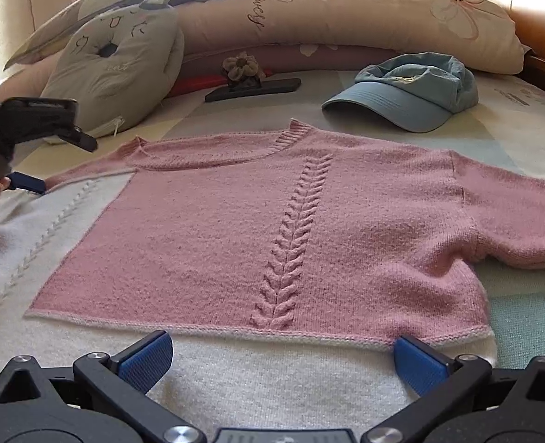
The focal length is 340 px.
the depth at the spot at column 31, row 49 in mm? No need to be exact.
Approximately 762 millimetres.
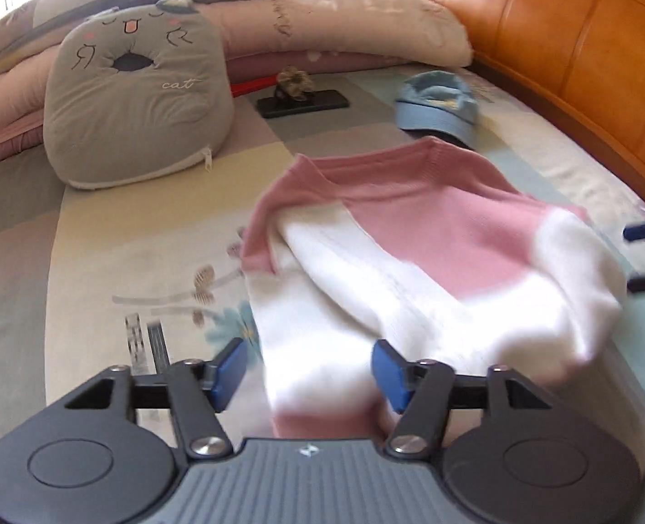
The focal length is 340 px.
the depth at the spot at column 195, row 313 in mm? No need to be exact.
Approximately 295 millimetres.
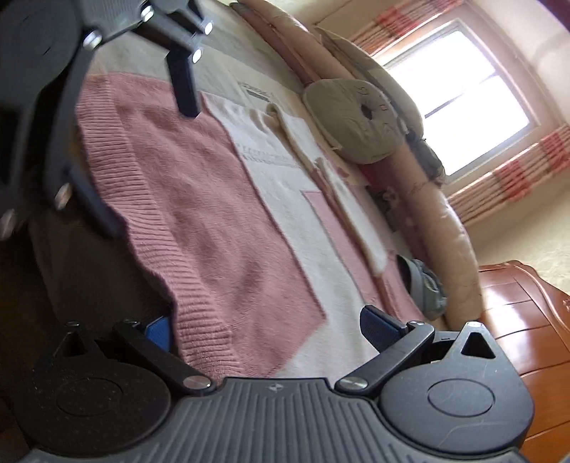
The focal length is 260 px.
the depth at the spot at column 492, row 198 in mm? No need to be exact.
Approximately 1787 millimetres.
